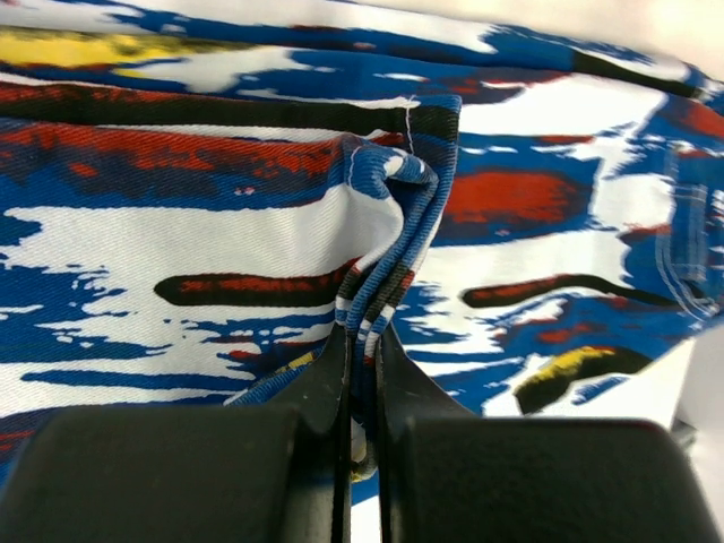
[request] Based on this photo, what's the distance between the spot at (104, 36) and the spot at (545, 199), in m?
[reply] 0.205 m.
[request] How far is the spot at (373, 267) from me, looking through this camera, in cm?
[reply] 12.8 cm.
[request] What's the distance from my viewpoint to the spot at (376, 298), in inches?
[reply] 5.0 in.
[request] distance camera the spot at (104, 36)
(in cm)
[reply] 12.6 cm.
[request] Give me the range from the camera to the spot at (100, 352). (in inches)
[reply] 5.4 in.
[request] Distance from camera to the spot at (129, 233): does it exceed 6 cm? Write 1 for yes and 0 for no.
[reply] 1
